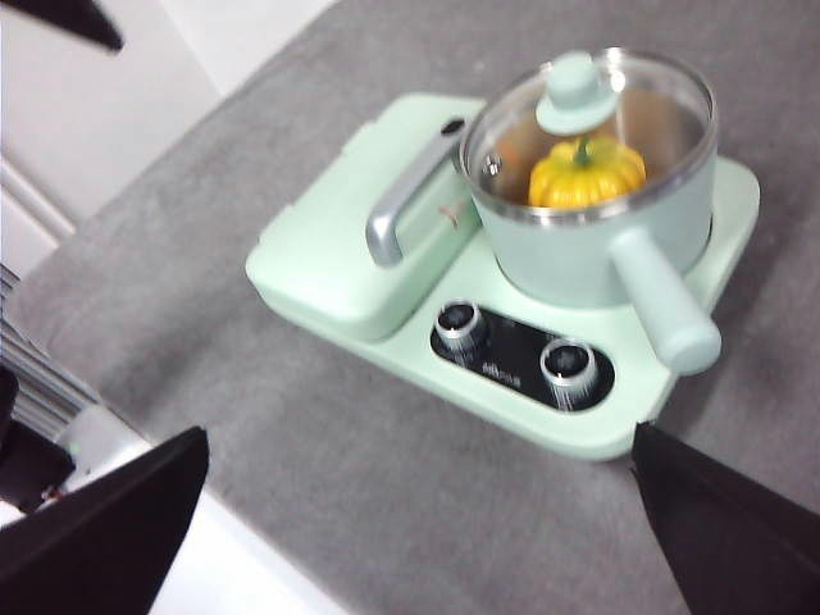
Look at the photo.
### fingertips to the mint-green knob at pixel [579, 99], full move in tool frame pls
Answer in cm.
Move the gripper 10 cm right, 6 cm up and 27 cm forward.

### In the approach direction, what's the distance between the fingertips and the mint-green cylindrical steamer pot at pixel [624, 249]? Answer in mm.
Approx. 227 mm.

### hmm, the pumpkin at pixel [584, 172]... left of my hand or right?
Easy: right.

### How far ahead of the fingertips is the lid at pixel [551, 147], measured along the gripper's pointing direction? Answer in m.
About 0.34 m.

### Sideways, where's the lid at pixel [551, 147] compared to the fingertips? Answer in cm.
Probably 10 cm right.

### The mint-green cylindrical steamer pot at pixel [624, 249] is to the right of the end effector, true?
yes

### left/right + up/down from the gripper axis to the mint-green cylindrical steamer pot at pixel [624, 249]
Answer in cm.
Shift 12 cm right and 2 cm down.

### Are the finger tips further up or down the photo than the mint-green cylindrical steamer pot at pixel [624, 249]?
The finger tips are further down in the photo.

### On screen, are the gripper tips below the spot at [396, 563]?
No.

